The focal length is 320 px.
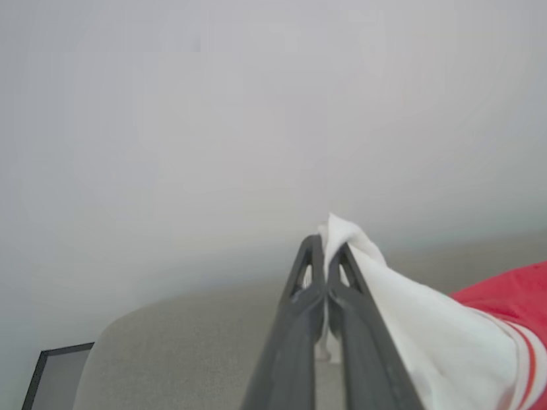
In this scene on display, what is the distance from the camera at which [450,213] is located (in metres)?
0.668

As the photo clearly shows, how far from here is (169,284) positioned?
27.95 inches

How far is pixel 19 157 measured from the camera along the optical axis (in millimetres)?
488

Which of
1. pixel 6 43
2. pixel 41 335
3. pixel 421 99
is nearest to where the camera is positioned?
pixel 6 43

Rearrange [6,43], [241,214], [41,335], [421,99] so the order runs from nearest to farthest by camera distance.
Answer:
[6,43], [421,99], [241,214], [41,335]

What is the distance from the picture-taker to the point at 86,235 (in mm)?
595

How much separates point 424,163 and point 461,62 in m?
0.179

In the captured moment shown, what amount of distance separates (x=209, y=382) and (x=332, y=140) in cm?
39.1

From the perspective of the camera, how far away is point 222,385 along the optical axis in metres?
0.428

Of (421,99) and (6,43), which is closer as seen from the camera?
(6,43)

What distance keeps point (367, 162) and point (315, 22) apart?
0.239 metres

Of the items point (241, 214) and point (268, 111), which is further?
point (241, 214)

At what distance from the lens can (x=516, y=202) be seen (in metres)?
0.671

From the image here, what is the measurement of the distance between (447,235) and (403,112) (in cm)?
38.2

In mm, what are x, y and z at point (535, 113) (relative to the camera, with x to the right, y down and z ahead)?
(468, -169, 514)

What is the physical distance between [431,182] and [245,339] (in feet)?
1.446

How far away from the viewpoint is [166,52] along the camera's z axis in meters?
0.411

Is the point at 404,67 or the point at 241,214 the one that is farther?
the point at 241,214

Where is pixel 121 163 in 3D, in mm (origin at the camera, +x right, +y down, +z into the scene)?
(-217, -59, 507)

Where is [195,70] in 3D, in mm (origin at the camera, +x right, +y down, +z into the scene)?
(-95, -167, 426)

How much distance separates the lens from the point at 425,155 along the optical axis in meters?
0.552

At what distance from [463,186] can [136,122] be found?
592 mm

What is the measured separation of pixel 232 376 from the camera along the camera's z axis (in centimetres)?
43.4
